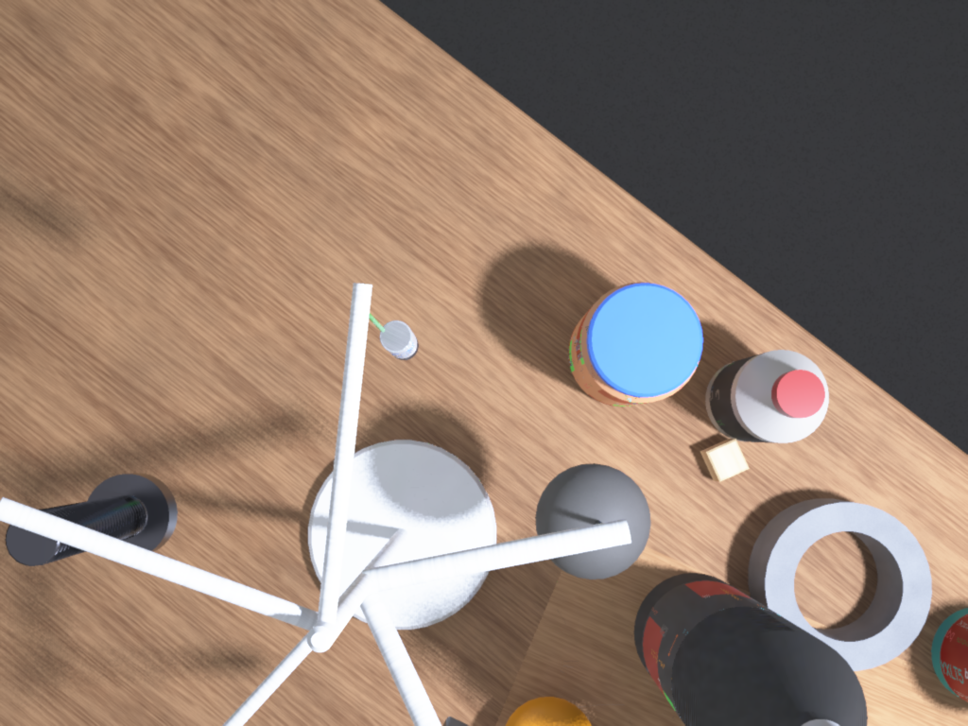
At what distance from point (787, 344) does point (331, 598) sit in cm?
50.8

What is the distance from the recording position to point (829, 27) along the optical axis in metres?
1.506

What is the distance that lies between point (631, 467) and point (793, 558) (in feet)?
0.429

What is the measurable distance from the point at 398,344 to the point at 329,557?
0.115 metres

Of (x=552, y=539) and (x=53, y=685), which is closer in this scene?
(x=552, y=539)

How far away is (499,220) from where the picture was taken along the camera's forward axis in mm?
806

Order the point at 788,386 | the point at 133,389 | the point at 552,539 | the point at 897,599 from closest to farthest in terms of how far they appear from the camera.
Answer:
the point at 552,539, the point at 788,386, the point at 897,599, the point at 133,389

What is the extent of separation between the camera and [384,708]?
78.2cm

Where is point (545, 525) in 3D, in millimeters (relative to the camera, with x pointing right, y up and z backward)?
(35, -92, -605)

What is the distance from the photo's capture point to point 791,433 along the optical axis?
2.271 feet

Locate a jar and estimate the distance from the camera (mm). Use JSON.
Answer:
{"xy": [635, 345], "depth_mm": 675}

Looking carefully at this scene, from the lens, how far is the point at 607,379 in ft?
2.213

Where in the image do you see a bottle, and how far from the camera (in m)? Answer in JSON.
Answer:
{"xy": [768, 398], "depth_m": 0.680}

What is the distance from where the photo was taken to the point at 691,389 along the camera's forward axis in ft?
2.618

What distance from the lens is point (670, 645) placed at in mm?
653

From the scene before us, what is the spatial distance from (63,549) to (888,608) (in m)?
0.585

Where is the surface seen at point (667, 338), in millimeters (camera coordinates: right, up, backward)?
(116, 15, -675)

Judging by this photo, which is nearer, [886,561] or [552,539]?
[552,539]

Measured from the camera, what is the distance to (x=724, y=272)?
2.638 ft
